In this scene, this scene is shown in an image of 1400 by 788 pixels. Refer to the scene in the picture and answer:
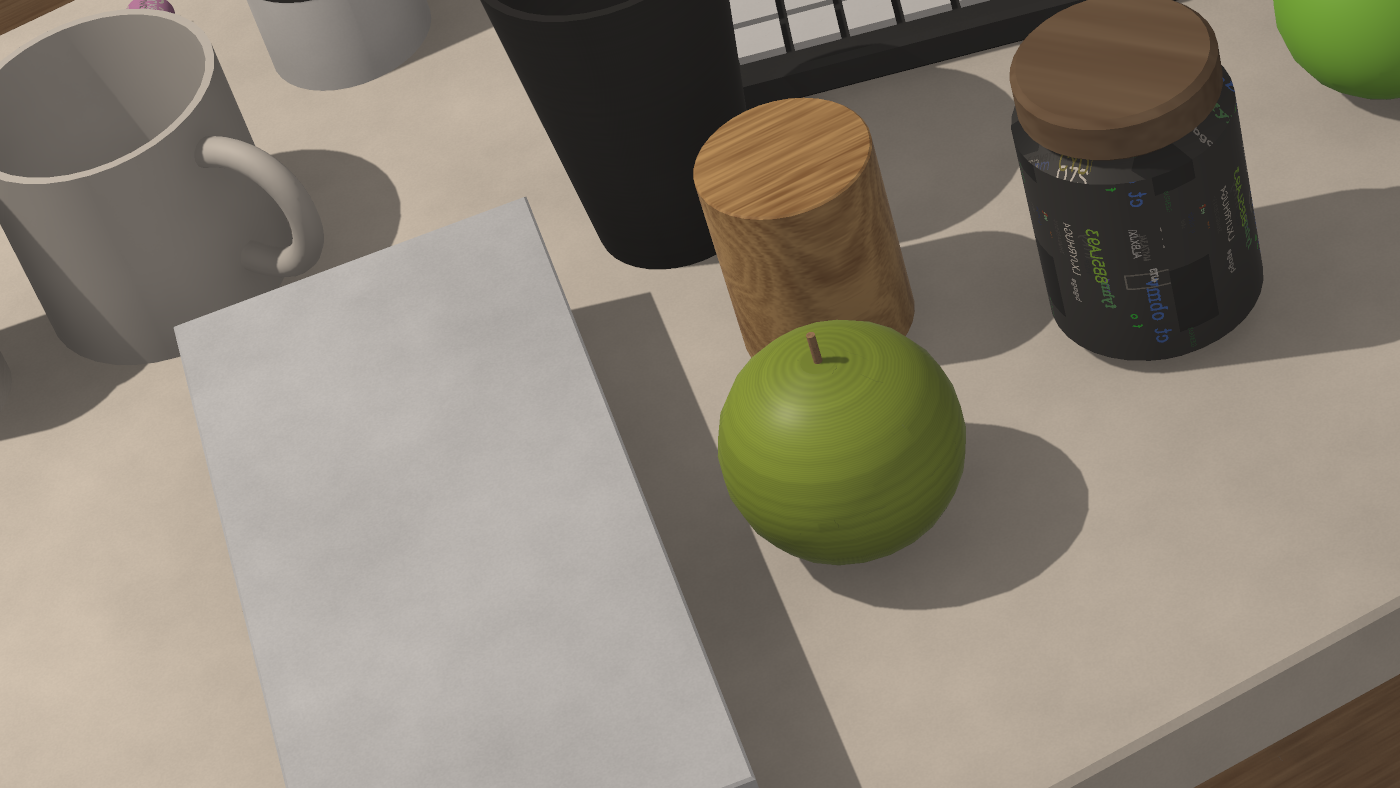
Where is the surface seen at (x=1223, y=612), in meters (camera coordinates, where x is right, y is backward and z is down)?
(0.143, -0.898, 0.060)

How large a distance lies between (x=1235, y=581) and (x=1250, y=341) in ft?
0.310

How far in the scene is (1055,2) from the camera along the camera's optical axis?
108.4cm

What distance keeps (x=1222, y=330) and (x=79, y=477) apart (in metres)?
0.365

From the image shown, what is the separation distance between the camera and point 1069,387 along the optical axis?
973mm

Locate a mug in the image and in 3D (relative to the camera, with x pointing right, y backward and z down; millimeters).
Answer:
(148,204), at (-175, -1040, -60)

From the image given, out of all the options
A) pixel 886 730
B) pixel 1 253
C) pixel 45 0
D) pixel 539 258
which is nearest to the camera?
pixel 886 730

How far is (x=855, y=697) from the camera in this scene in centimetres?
90.7

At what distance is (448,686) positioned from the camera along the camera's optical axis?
87.7cm

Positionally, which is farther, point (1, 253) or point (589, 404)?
point (1, 253)

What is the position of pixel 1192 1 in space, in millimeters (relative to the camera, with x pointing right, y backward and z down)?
(163, -1088, -130)

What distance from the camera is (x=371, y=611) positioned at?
90.4cm

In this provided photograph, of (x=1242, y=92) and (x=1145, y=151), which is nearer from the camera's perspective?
(x=1145, y=151)

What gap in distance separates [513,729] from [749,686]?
8.6 centimetres

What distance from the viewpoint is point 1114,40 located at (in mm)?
931

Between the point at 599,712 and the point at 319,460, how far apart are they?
0.142m

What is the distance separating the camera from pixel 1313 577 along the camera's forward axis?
2.949 feet

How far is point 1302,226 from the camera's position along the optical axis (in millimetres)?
999

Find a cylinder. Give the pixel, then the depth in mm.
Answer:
(802, 220), 955 mm
